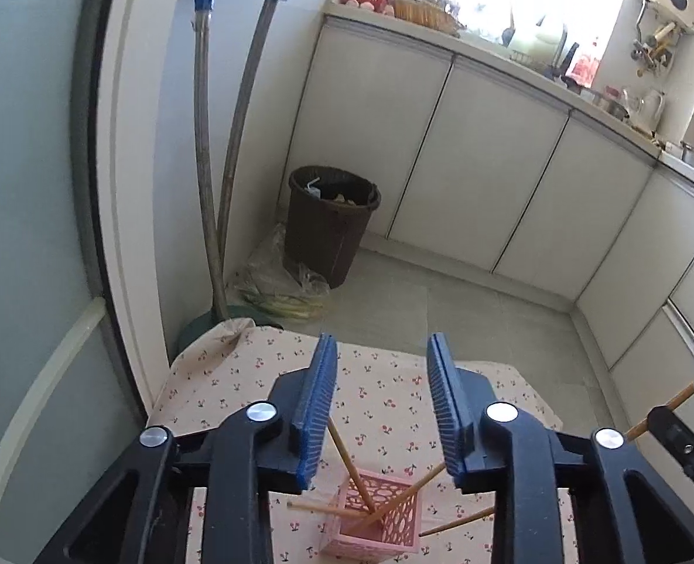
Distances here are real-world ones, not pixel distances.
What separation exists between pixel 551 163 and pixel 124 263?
114.8 centimetres

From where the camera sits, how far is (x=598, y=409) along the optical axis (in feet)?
2.99

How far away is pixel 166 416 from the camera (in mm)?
395

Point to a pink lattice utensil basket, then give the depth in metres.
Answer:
[374,518], 0.304 metres

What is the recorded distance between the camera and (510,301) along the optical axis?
1288 millimetres

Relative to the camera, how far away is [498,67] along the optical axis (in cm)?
83.5

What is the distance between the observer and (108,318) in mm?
281

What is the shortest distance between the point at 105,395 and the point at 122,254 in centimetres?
16.2

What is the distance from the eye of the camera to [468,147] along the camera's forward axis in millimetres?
1000

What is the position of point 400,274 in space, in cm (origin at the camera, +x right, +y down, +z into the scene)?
(18.7, -2.4, 124.6)

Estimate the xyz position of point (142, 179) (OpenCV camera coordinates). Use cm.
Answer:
(-17.9, -8.4, 26.8)

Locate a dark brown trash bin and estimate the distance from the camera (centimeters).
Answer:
(333,222), 91.5 centimeters

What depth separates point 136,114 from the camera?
0.726 ft

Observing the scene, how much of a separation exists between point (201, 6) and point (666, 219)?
1.29 meters

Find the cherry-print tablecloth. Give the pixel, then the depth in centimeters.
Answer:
(385, 401), 49.2 centimeters

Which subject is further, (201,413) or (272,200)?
(272,200)

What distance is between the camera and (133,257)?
0.955 feet

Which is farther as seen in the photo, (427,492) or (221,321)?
(221,321)

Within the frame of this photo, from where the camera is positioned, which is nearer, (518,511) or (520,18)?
(518,511)

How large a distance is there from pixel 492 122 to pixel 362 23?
0.49 m
